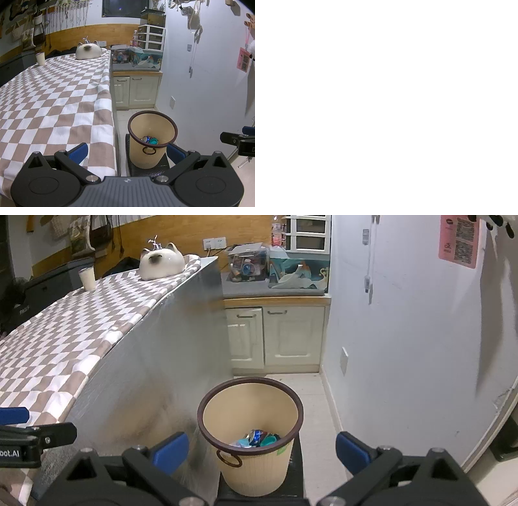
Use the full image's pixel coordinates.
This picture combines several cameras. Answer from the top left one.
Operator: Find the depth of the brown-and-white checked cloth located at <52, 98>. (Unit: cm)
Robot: 28.2 centimeters
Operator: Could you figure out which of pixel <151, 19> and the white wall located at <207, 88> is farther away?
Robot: pixel <151, 19>
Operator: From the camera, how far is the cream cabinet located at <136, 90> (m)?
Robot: 1.388 meters
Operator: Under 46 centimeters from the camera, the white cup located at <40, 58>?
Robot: no
